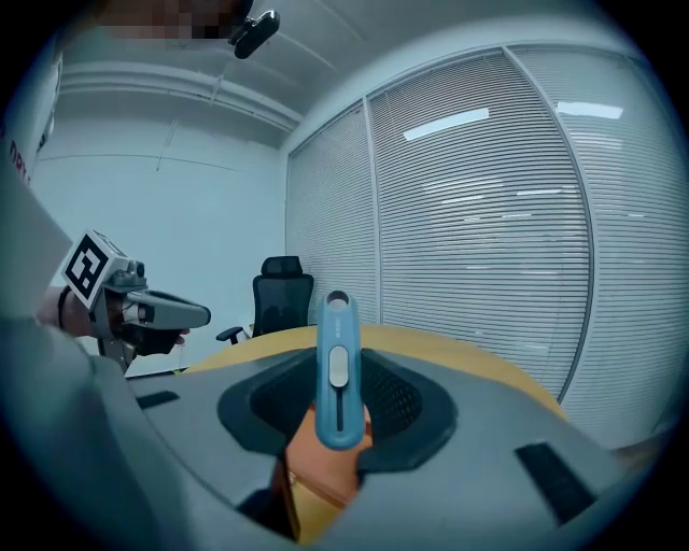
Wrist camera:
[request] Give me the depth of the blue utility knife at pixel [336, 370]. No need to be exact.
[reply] About 10 cm.
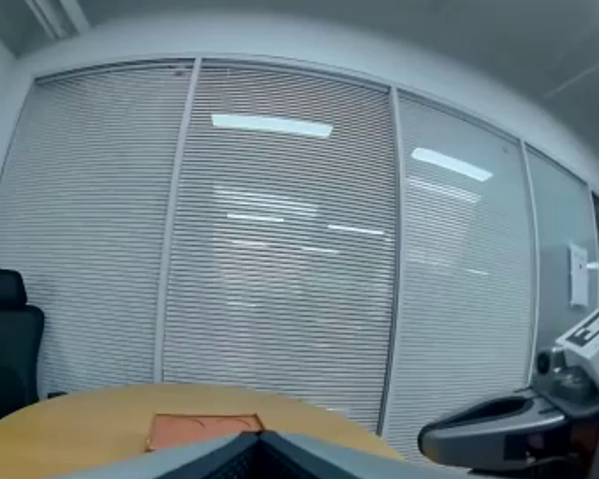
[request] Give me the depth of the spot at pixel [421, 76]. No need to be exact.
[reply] About 166 cm.
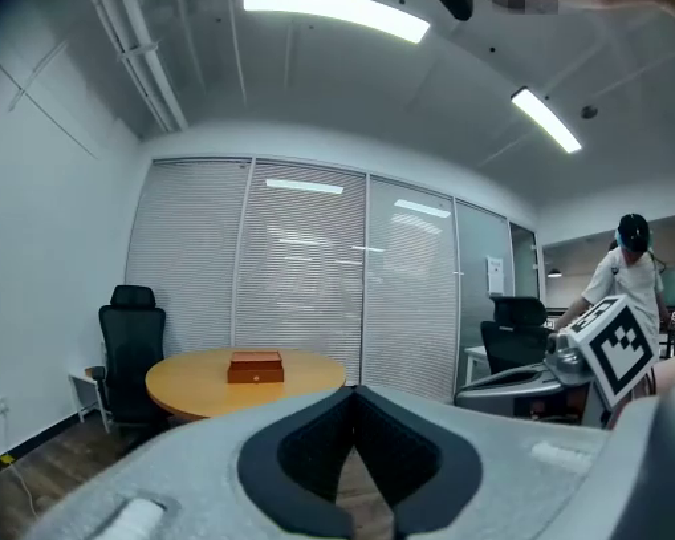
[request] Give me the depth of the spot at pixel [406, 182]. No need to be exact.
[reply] About 200 cm.
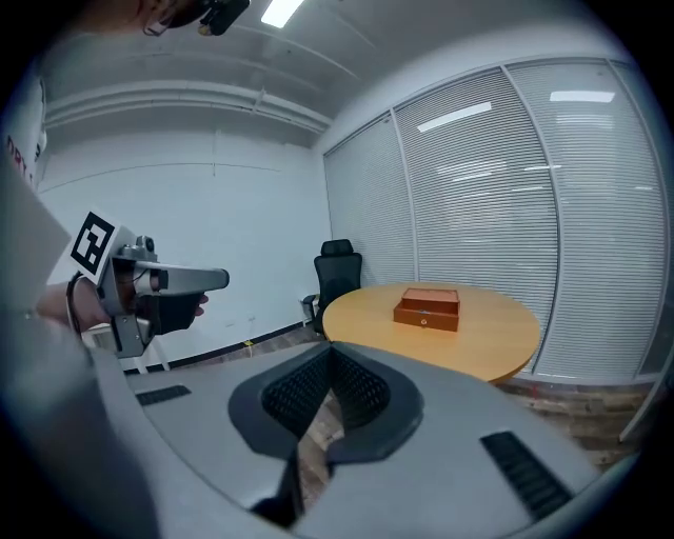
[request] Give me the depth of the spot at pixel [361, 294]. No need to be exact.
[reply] About 101 cm.
